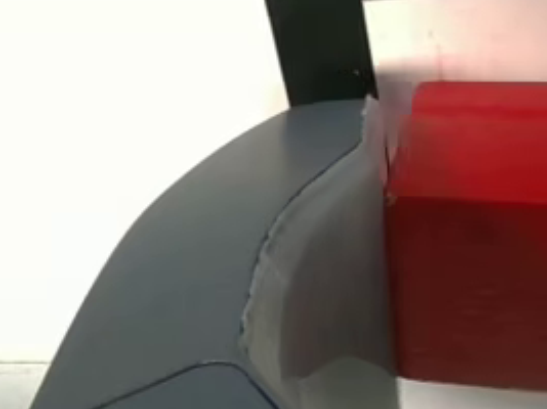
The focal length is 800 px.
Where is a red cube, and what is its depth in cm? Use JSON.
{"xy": [523, 189], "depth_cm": 11.9}
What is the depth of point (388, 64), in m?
0.151
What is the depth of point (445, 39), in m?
0.147
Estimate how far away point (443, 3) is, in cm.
14.3
